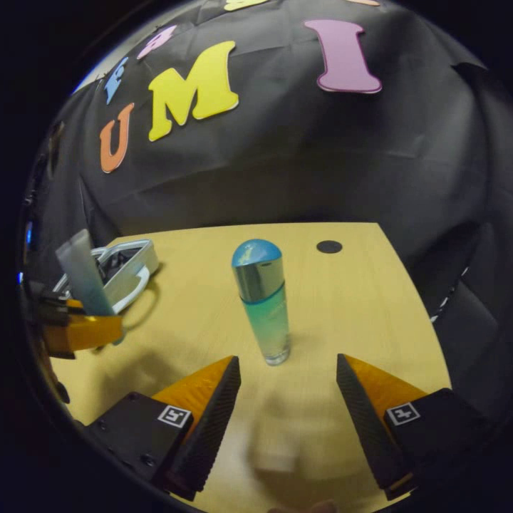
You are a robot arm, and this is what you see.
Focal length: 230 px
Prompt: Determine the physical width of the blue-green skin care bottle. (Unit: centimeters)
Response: 3.1 centimetres

